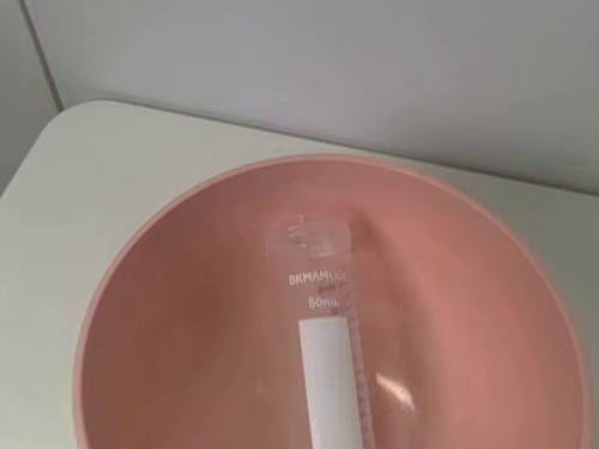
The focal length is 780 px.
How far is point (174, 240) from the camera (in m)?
0.270
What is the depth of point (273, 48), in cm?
34.4
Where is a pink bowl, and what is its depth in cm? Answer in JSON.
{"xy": [187, 371], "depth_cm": 28.2}
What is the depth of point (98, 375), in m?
0.238
